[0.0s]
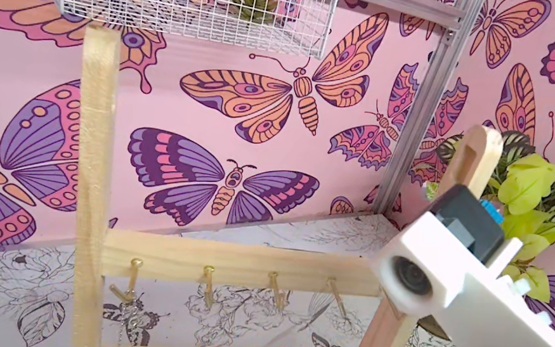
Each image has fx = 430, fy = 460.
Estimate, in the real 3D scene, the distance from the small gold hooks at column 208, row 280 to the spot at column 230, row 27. 17 in
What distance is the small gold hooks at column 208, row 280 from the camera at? 10 in
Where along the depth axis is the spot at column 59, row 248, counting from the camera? 24 in
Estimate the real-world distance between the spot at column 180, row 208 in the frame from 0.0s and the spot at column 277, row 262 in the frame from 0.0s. 19 in
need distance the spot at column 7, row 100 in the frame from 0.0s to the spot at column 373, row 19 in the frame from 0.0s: 21 in
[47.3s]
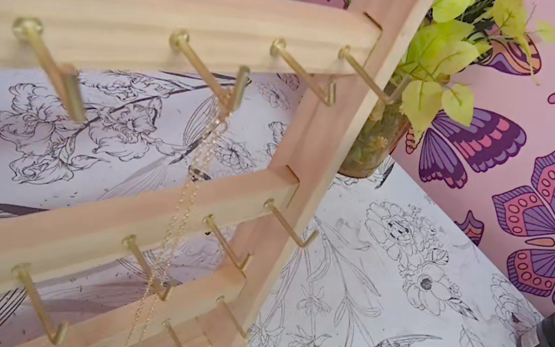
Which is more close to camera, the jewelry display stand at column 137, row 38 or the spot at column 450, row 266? the jewelry display stand at column 137, row 38
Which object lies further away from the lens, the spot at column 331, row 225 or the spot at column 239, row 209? the spot at column 331, row 225
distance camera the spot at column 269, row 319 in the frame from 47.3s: 16 in
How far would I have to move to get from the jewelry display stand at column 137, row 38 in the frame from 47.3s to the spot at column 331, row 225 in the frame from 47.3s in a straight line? 16 in
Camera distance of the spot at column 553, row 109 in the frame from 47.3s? 22 in
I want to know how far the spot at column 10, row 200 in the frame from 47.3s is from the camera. 15 in
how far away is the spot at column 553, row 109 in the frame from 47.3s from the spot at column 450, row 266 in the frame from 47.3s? 10 in
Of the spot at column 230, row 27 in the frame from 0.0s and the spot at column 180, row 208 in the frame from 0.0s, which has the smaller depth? the spot at column 230, row 27 in the frame from 0.0s
